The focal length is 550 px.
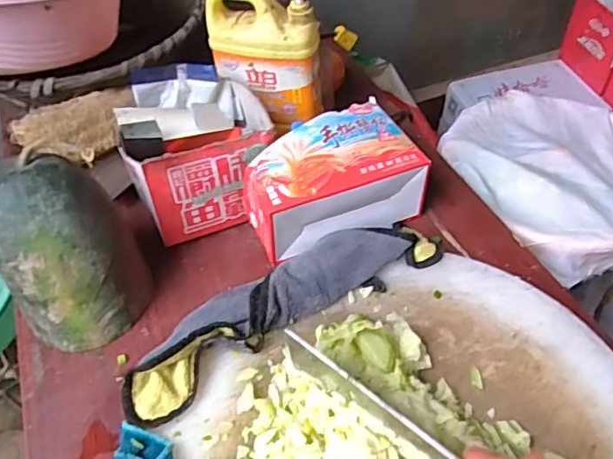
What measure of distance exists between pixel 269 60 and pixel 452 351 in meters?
0.447

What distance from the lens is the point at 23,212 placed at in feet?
1.772

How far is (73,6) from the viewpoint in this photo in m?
0.767

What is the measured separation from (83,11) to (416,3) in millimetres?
1070

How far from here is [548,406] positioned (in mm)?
497

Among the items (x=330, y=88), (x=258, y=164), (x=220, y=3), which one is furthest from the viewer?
(x=330, y=88)

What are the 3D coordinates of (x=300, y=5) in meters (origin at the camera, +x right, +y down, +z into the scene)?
(-0.007, -0.285, 0.699)

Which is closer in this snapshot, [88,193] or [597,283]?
[88,193]

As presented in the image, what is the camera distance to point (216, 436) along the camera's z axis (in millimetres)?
500

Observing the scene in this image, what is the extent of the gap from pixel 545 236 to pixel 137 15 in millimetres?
896

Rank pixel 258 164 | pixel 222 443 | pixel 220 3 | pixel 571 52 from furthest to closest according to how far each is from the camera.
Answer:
pixel 571 52 > pixel 220 3 > pixel 258 164 > pixel 222 443

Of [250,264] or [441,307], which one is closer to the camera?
[441,307]

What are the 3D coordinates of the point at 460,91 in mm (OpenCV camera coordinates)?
(444, -397, 1558)

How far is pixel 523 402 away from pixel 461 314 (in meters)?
0.107

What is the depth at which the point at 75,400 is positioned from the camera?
0.592 m

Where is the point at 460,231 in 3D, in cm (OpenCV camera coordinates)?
(20.4, 0.3, 71.7)

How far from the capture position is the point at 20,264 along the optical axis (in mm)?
560

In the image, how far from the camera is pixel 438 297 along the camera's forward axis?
0.584 meters

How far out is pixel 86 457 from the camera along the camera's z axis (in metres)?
0.552

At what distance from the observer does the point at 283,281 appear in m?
0.563

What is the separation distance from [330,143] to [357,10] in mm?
1111

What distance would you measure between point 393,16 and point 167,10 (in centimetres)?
74.5

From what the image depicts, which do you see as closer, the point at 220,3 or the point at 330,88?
the point at 220,3
